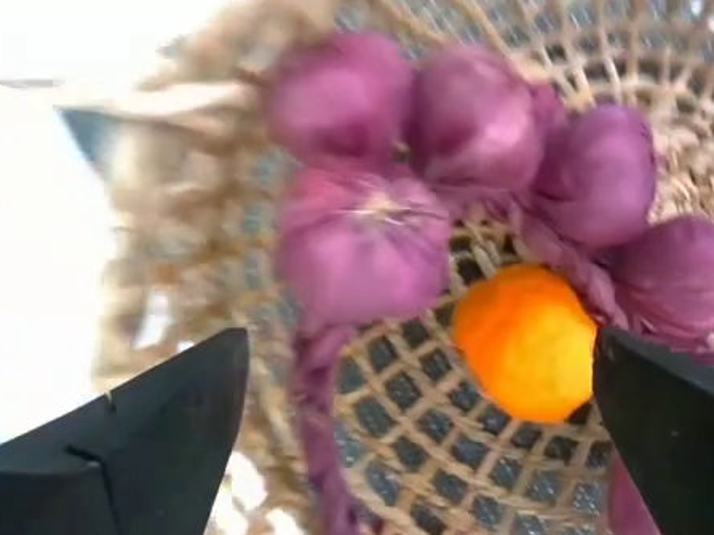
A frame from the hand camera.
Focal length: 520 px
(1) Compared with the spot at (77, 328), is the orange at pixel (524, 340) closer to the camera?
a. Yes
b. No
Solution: a
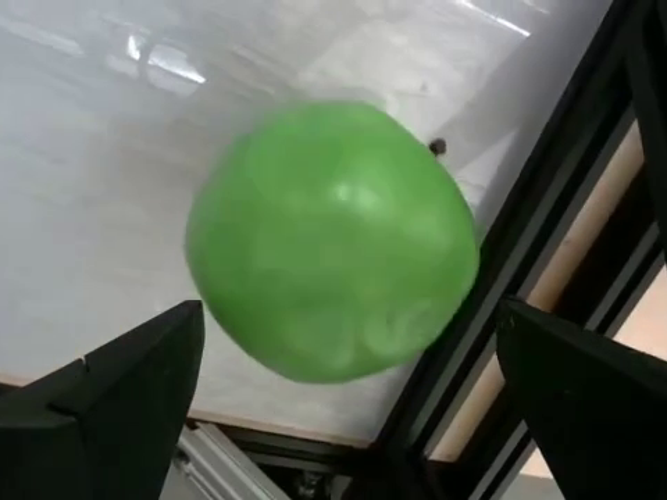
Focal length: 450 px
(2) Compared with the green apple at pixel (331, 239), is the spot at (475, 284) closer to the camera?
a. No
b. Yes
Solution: a
